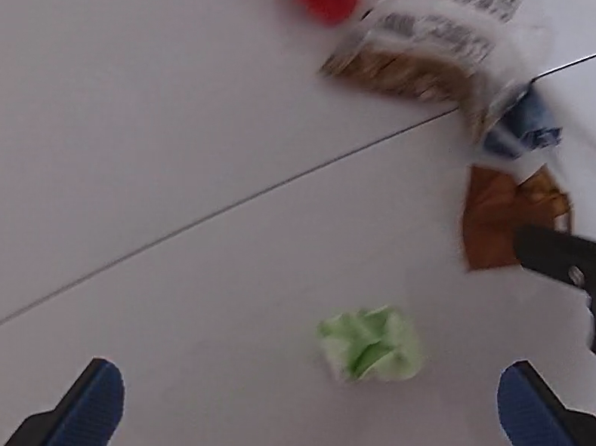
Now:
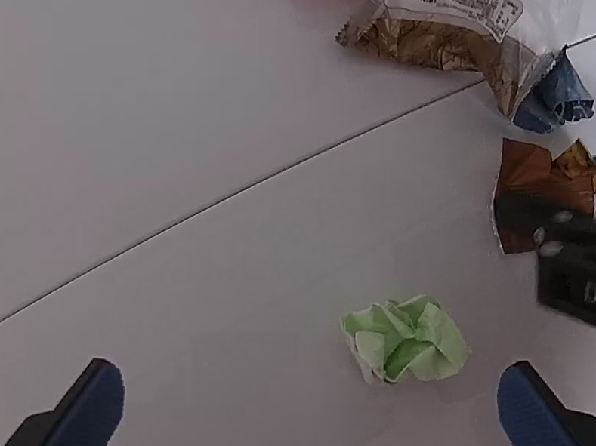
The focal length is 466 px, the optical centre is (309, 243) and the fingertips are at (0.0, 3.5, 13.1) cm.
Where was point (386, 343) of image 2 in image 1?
[353, 347]
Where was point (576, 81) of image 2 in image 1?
[544, 110]
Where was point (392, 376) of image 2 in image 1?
[356, 376]
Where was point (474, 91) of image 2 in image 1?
[447, 120]
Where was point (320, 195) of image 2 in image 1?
[300, 213]
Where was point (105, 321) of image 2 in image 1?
[102, 326]
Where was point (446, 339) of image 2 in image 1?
[407, 344]
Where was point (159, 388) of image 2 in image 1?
[151, 386]
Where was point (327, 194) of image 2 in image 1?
[307, 213]
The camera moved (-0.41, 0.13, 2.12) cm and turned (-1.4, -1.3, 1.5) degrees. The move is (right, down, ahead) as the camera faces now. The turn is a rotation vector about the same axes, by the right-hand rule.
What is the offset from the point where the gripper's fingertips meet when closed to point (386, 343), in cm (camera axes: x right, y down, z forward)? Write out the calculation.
In image 1: (353, 347)
Lens distortion: too large to triangulate
Depth ≈ 15.1 cm
Right of the camera = (x - centre x) · depth / focal length = (386 - 309) · 15.1 / 466 = 2.5 cm
Down from the camera = (y - centre y) · depth / focal length = (343 - 243) · 15.1 / 466 = 3.2 cm
Offset = (right, down, depth) - fingertips = (2.5, 3.2, 15.1) - (0.0, 3.5, 13.1) = (2.5, -0.3, 2.0) cm
Would closing now pinch that exact spot? no
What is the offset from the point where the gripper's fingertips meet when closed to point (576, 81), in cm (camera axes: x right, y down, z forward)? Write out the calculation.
In image 1: (544, 110)
Lens distortion: too large to triangulate
Depth ≈ 18.8 cm
Right of the camera ≈ 12.9 cm
Down from the camera ≈ -7.8 cm
Offset = (right, down, depth) - fingertips = (12.9, -7.8, 18.8) - (0.0, 3.5, 13.1) = (12.9, -11.3, 5.7) cm
Would closing now pinch that exact spot? no
